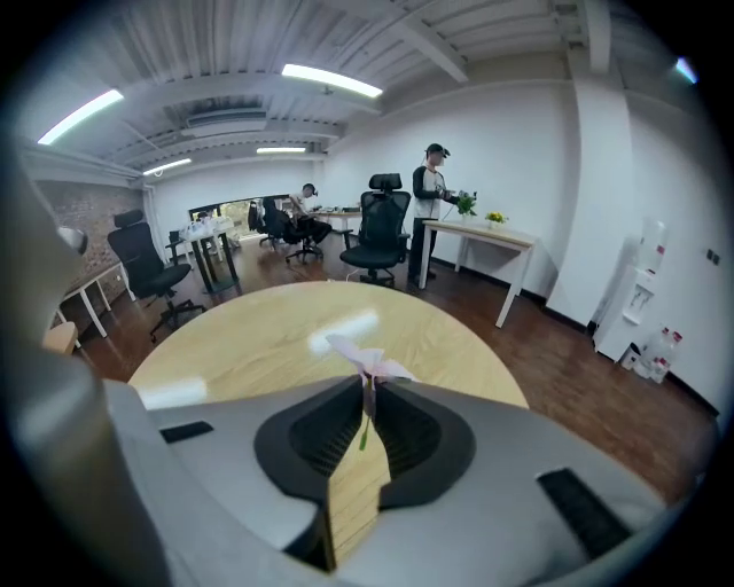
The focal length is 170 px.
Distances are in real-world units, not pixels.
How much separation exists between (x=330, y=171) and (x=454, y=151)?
11.748ft

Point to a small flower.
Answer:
(365, 358)

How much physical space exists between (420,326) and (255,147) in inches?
225.26

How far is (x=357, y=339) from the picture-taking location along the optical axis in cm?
26.9

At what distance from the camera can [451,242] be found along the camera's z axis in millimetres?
2379

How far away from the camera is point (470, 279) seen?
7.118 ft

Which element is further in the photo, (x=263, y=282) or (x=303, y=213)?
(x=303, y=213)

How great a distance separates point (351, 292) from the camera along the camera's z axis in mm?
399

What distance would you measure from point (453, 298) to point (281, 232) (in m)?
2.473

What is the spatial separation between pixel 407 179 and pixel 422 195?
1.318 metres

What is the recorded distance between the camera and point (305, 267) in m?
2.549

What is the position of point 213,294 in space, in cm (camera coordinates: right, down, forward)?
(-205.0, 4.6, 181.2)

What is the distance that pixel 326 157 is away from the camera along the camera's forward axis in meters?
4.202

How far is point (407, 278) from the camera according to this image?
2.135 m

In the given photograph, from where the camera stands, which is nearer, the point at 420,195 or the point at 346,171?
the point at 420,195

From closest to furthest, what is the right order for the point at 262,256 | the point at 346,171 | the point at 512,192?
the point at 512,192 → the point at 262,256 → the point at 346,171

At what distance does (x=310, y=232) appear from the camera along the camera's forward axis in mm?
2609

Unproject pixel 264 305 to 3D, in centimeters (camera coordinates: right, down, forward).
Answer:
(-23.5, 3.3, 34.8)
